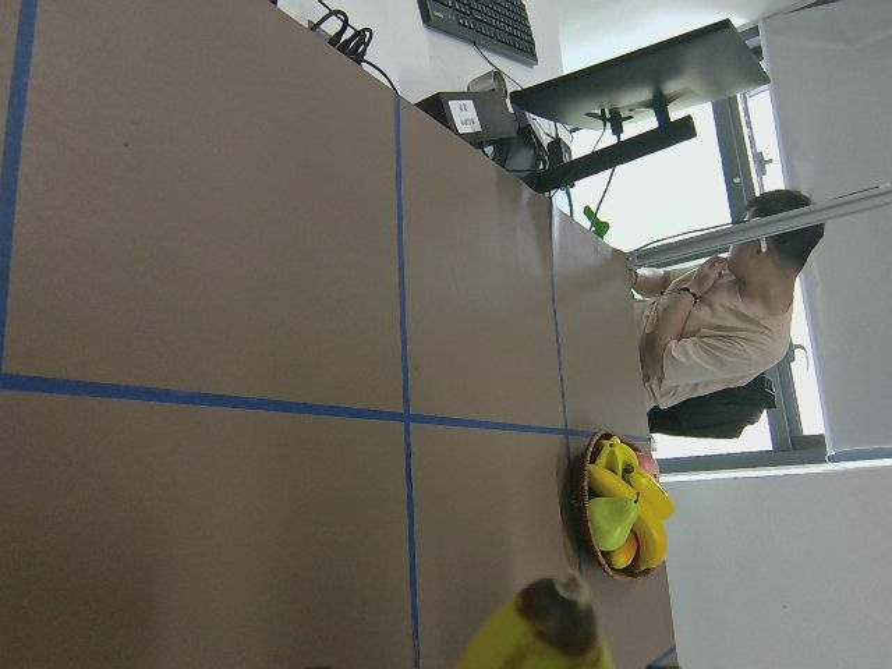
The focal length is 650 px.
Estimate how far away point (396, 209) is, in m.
0.749
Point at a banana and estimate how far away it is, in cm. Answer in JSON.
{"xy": [639, 480], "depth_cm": 99.8}
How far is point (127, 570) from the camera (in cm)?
42.8
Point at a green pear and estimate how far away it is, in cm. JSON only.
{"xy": [615, 514], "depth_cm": 93.7}
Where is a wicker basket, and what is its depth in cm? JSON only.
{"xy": [580, 498], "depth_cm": 95.5}
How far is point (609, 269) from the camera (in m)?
1.311
